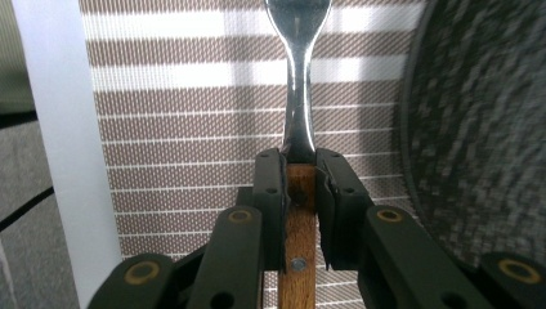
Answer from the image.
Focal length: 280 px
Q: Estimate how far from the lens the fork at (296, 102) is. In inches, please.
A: Its depth is about 3.7 inches.
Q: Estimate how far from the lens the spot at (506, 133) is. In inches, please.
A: Its depth is about 5.5 inches.
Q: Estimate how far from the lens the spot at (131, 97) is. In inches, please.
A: Its depth is about 5.3 inches.
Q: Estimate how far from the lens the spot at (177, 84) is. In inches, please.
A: Its depth is about 5.3 inches.
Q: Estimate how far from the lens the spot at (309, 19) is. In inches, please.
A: Its depth is about 3.5 inches.
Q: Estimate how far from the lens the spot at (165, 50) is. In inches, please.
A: Its depth is about 5.1 inches.
